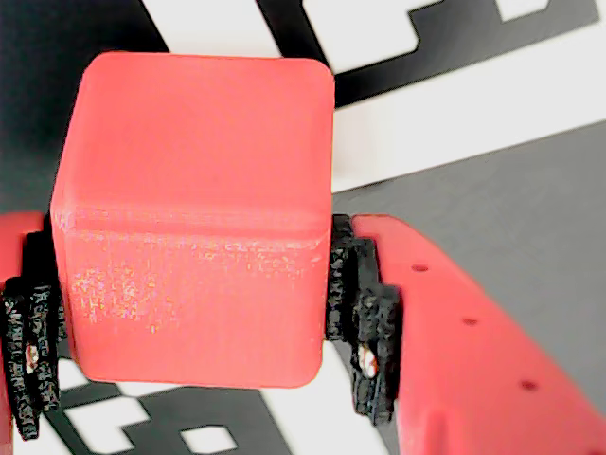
Along the viewing direction, how far away is the red cube at x=194, y=217? [centimetres] Answer in JSON.
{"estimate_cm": 10.8}

How far off is point x=356, y=204 from whoever took this picture? [centimetres] Answer in JSON.
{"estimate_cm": 16.8}

What's the z-distance of point x=160, y=23 from the camera? [centimetres] Answer in JSON.
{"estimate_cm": 14.1}

Need the farther of point x=89, y=209 and point x=458, y=211 from the camera. Answer in JSON.
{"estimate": "point x=458, y=211"}

Which sits further from the lens, point x=549, y=336 or point x=106, y=256? Answer in JSON.
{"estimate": "point x=549, y=336"}

Any idea how far point x=458, y=211 is from the red cube at x=194, y=217? [centimetres] Answer in JSON.
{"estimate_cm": 8.5}

Distance between point x=356, y=204 and point x=89, y=209 please
[centimetres] Answer in JSON.
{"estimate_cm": 7.9}

How far off is point x=442, y=309 from whoever took this picture? [centimetres] Answer in JSON.
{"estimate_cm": 10.1}

